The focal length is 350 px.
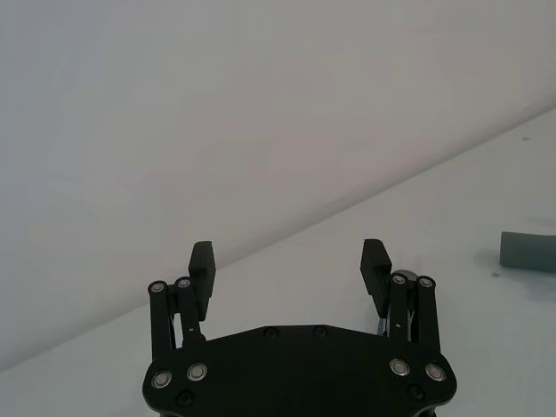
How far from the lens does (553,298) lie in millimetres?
248

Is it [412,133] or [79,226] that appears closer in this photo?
[79,226]

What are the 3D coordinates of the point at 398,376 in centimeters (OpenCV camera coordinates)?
(3.1, 4.3, 8.9)

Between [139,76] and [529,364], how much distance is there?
0.33 m

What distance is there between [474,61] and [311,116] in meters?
0.26

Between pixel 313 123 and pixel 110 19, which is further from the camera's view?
pixel 313 123

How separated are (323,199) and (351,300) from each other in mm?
149

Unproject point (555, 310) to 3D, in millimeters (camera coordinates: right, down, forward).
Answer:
(191, 70, 239)

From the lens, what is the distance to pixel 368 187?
1.395 feet

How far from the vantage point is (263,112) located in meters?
0.32

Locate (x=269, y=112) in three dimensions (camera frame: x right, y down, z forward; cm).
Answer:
(-0.7, -8.9, 32.6)

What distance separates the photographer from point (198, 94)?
11.37 inches

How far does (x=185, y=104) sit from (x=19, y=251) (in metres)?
0.17

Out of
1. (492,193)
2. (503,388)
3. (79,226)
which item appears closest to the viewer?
(503,388)

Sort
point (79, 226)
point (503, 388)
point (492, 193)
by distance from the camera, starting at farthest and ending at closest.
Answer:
point (492, 193) > point (79, 226) > point (503, 388)

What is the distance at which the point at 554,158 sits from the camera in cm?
42.7

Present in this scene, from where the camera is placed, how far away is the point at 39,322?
11.02 inches

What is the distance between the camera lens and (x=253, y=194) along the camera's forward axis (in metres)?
0.35

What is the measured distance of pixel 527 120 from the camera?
545mm

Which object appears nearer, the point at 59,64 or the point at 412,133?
the point at 59,64

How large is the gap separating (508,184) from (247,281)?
0.31m

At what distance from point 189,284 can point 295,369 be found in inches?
2.68

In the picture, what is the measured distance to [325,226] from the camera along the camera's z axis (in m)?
0.36
